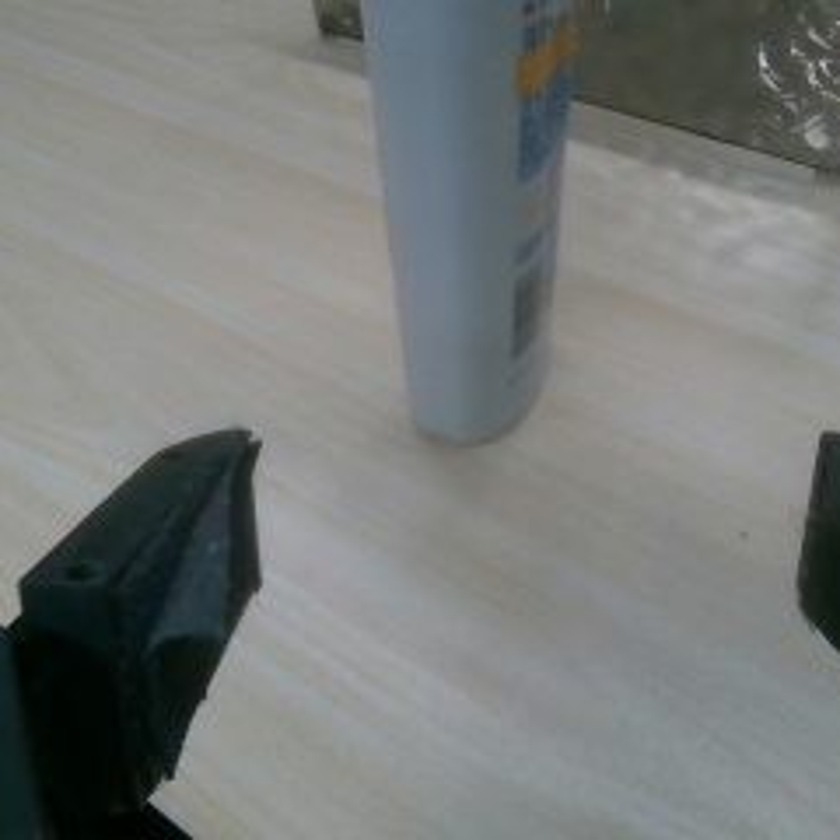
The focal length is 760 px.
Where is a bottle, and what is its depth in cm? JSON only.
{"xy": [470, 61], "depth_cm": 12.8}
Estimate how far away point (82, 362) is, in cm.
23.3
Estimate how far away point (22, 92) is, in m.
0.343
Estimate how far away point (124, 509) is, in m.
0.076
